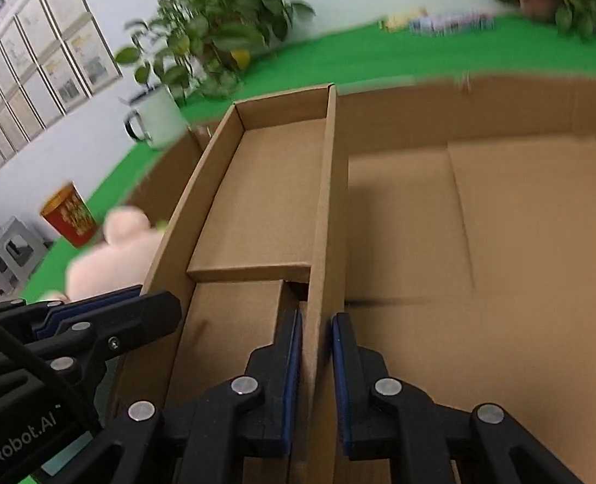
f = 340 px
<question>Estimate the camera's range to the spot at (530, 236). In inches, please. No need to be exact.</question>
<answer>7 inches</answer>
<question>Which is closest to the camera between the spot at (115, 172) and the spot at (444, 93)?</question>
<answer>the spot at (444, 93)</answer>
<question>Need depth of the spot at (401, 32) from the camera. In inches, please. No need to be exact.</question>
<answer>25 inches</answer>
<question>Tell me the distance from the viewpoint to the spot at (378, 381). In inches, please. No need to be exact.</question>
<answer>3 inches</answer>
